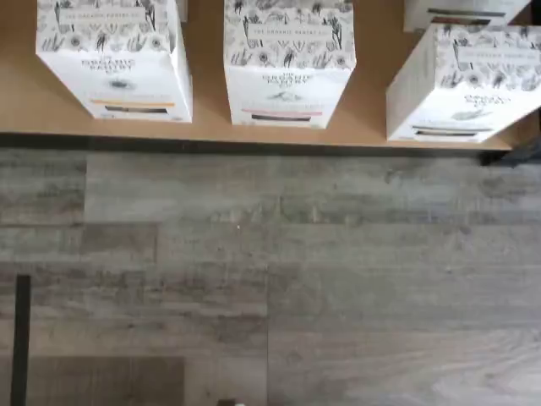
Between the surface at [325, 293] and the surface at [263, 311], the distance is 9 cm.
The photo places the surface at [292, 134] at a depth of 64 cm.
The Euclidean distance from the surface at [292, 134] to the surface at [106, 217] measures 27 cm.
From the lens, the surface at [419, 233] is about 70 cm away.
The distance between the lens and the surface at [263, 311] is 67 cm.
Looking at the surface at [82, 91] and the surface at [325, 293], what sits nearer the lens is the surface at [82, 91].
